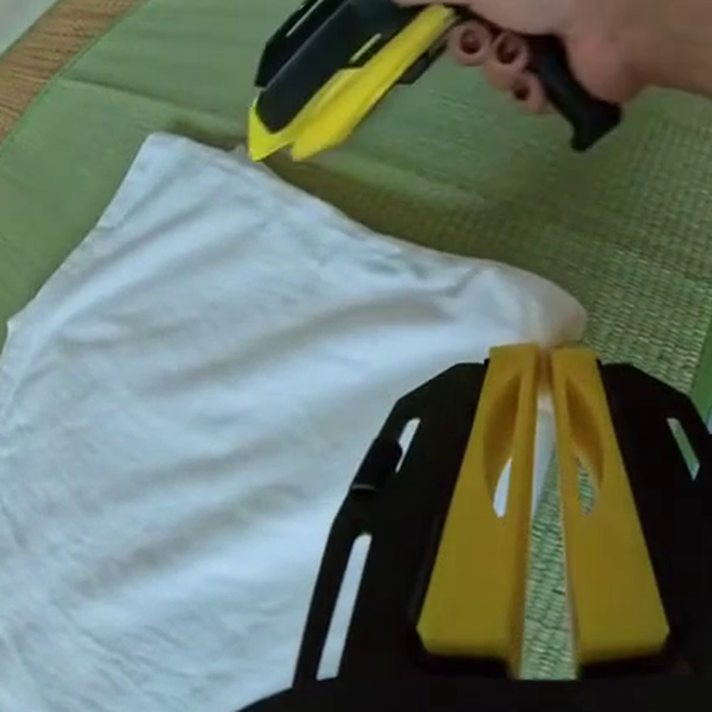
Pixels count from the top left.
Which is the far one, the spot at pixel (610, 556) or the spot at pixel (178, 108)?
The spot at pixel (178, 108).

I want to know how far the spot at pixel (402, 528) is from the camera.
0.079 m.

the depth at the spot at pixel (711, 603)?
0.050 m.

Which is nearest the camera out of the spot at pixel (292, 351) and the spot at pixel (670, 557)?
The spot at pixel (670, 557).

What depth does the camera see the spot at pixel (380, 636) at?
0.064 m.

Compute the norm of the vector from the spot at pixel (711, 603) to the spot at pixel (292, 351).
0.277 m.

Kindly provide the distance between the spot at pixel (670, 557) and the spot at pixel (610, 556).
0.010 m.

